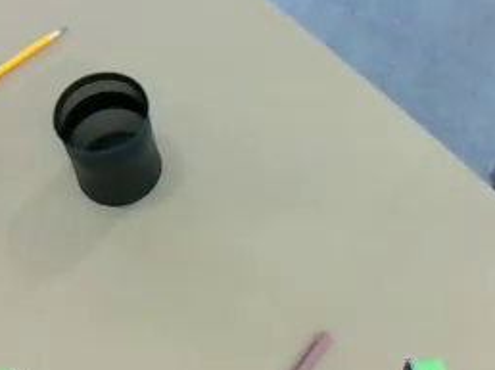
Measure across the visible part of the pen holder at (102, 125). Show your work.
Physical span ≈ 11.8 cm
Edge pixels: (84, 77), (138, 197)
Span in pixels = sqrt((138 - 84)^2 + (197 - 77)^2) = 132 px
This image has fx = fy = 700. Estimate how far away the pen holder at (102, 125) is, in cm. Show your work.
Distance = focal length * physical span / span in pixels = 700 * 11.8 / 132 = 62.6 cm
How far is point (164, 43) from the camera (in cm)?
73.0
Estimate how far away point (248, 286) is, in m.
0.597
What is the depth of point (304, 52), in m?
0.712
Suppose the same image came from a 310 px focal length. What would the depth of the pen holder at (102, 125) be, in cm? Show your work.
Distance = focal length * physical span / span in pixels = 310 * 11.8 / 132 = 27.7 cm
